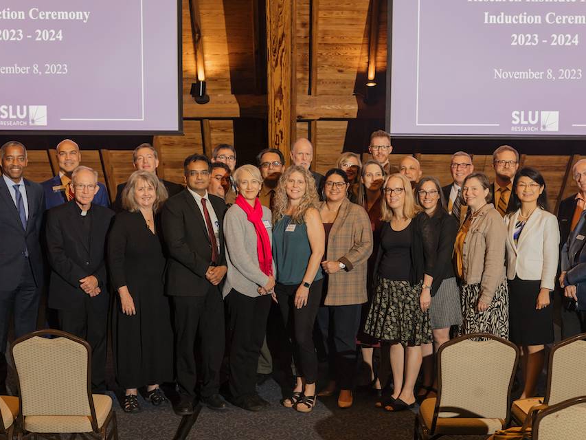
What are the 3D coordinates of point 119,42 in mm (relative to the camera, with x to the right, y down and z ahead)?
(-1778, -1817, 6332)

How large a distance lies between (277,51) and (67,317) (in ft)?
10.8

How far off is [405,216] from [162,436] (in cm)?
192

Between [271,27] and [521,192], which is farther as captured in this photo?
[271,27]

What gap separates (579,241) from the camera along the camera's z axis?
388 centimetres

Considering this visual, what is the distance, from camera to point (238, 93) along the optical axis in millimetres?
6811

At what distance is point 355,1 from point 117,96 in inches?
103

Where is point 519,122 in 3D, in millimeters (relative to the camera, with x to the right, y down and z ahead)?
(2325, -1004, 6282)

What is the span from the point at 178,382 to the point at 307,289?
39.4 inches

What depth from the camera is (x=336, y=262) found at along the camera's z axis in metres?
3.83

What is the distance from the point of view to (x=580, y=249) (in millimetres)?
3848

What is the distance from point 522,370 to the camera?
4549 mm

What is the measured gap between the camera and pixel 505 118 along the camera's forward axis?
20.7 ft

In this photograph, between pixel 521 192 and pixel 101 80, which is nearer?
pixel 521 192

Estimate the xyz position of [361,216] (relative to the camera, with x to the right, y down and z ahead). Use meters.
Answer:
(0.43, -0.02, 3.89)

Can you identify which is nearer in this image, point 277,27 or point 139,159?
point 139,159

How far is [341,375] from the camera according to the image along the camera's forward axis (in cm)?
396

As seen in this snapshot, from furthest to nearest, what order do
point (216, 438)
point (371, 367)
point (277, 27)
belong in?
point (277, 27)
point (371, 367)
point (216, 438)

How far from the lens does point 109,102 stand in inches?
253

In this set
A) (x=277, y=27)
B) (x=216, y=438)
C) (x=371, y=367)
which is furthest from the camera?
(x=277, y=27)

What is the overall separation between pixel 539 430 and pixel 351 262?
1.91 metres

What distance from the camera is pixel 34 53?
250 inches

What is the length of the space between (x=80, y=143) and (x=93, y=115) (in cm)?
83
